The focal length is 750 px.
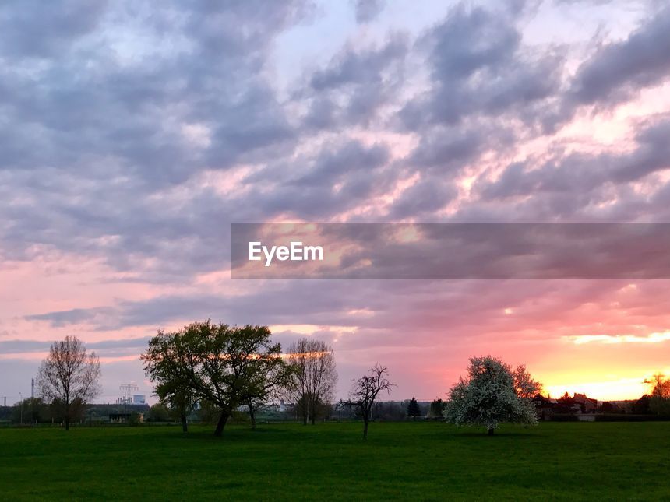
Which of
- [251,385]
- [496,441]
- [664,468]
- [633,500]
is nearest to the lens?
[633,500]

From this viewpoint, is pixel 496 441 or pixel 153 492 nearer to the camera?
pixel 153 492

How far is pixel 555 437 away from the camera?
67377 mm

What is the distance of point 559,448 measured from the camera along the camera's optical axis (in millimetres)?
52298

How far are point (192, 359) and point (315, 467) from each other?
3997 centimetres

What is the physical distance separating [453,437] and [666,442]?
816 inches

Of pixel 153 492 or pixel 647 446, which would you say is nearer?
pixel 153 492

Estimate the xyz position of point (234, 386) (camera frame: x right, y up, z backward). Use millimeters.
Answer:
(-10081, -13675, -75680)

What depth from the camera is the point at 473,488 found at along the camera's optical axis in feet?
101

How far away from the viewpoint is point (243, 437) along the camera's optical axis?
73.2 metres

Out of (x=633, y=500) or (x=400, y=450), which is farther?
(x=400, y=450)

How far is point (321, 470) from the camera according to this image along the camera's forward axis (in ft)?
127

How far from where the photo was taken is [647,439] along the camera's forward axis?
2481 inches

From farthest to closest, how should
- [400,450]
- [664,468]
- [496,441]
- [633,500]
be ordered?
[496,441], [400,450], [664,468], [633,500]

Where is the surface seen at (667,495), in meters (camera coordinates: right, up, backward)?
(12.86, -9.50, -28.17)

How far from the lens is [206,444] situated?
204ft

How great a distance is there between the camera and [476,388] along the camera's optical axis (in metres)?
77.7

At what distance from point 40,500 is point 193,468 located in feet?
39.6

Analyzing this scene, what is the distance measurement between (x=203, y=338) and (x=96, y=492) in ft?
156

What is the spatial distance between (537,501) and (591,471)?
11.1 metres

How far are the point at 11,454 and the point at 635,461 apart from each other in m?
41.0

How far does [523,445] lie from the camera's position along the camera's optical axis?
186ft

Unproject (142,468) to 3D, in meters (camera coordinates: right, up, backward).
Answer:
(-10.26, -11.73, -40.69)
